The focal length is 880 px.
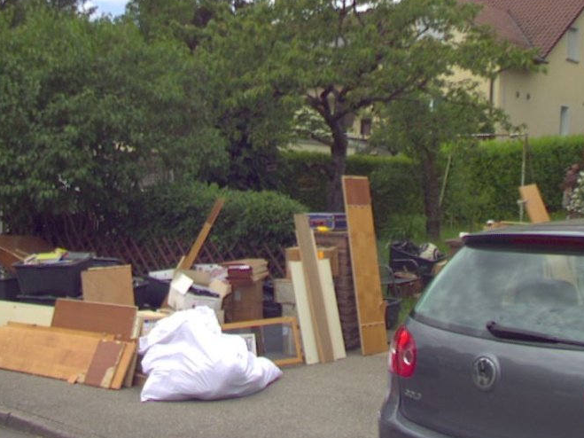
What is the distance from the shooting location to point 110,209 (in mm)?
10455

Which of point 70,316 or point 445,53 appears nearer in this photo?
point 70,316

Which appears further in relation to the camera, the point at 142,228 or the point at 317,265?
the point at 142,228

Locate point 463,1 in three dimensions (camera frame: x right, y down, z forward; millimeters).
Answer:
(2657, -3359, 14353)

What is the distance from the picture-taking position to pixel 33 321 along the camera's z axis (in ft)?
26.7

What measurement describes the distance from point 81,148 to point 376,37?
4921mm

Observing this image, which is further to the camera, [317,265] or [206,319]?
[317,265]

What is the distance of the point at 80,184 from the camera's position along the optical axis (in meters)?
9.99

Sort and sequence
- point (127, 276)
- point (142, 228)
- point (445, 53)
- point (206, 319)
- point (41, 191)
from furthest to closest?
point (445, 53) > point (142, 228) > point (41, 191) > point (127, 276) > point (206, 319)

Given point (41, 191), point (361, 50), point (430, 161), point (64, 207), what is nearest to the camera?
point (41, 191)

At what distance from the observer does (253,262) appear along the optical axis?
9.78 meters

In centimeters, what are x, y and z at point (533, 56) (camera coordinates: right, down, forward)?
(320, -213, 1233)

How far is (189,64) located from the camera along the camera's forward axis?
1201 cm

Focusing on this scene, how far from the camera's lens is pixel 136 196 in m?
10.5

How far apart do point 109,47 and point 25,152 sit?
1636 mm

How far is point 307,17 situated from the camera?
1609 centimetres

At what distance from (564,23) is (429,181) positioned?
22.2 meters

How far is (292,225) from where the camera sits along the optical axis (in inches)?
373

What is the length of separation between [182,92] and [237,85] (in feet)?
9.31

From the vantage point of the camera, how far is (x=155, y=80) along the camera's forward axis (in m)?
10.5

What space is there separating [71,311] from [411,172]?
50.1ft

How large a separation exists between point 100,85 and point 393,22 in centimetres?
583

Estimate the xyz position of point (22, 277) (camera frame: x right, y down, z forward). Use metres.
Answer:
(-3.21, 0.69, 10.27)
